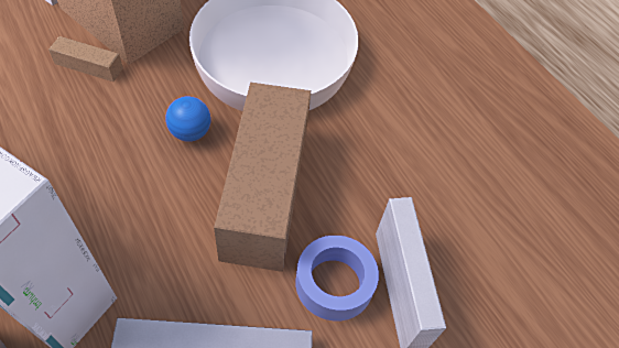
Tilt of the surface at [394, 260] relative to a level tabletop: 90 deg
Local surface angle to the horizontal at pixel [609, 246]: 0 deg
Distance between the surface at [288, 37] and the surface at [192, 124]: 13 cm
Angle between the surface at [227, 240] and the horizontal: 90 deg
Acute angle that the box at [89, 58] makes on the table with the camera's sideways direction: 18 deg
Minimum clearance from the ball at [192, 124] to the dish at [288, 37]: 2 cm
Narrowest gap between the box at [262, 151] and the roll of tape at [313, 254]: 1 cm
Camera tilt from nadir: 34 deg
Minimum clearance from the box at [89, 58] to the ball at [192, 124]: 6 cm
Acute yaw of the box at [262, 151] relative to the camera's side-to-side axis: 83 deg
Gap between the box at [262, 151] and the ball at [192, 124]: 3 cm
